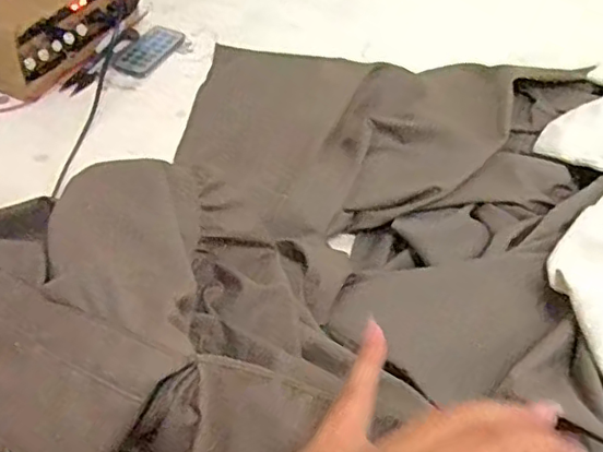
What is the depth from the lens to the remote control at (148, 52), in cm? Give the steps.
Opposite edges: (120, 73), (176, 30)
Physical size across the view ≈ 7.5 cm
Apparent size = √((176 − 120)² + (73 − 30)²) = 71 px
Focal length ≈ 660 px
Distance = focal length × physical size ÷ apparent size = 660 × 7.5 ÷ 71 = 69.7 cm
